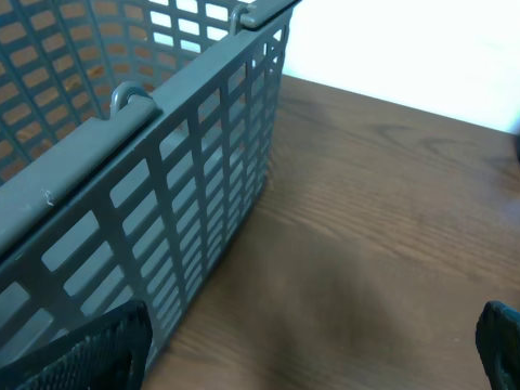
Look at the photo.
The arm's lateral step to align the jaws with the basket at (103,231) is 3.6 inches to the left.
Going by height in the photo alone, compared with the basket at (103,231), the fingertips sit lower.
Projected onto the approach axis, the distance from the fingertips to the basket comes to 2.4 inches.
